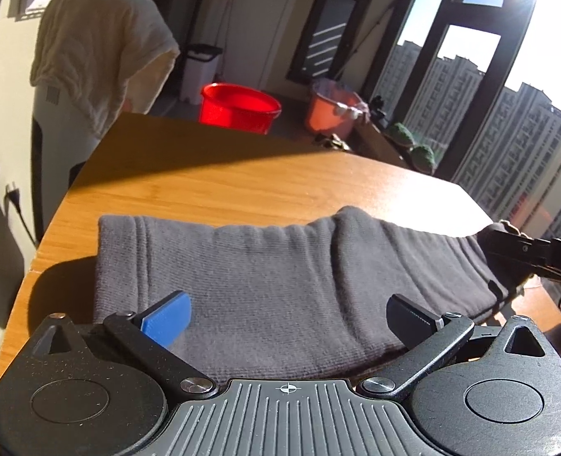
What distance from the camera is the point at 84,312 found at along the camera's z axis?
17.8cm

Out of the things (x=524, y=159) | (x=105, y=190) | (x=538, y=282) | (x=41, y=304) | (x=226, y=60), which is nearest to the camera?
(x=41, y=304)

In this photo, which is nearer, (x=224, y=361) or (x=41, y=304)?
(x=224, y=361)

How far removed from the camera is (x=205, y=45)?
182.5 centimetres

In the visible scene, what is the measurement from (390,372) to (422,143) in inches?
77.10

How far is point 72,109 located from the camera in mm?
322

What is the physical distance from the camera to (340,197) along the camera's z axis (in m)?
0.349

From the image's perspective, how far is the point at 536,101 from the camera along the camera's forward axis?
922mm

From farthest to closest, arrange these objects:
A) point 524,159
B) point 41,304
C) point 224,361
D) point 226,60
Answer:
1. point 226,60
2. point 524,159
3. point 41,304
4. point 224,361

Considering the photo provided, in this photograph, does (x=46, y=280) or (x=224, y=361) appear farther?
(x=46, y=280)

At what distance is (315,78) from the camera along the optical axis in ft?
7.871

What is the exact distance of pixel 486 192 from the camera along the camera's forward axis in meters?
1.209

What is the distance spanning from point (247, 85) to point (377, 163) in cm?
219.6

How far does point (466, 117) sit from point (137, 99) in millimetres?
1457

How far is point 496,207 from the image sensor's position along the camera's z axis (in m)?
1.153

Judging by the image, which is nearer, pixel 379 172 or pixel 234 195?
pixel 234 195

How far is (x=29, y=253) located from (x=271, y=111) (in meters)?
1.010

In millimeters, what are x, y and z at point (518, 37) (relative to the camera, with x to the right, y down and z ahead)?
(1100, -879, 894)

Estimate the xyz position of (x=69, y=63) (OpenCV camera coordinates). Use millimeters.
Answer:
(-250, -190, 261)

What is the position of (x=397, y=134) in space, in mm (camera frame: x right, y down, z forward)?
(740, -591, 1804)

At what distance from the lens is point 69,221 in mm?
223

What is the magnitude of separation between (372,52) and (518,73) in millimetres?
1529

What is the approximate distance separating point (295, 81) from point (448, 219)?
7.720ft
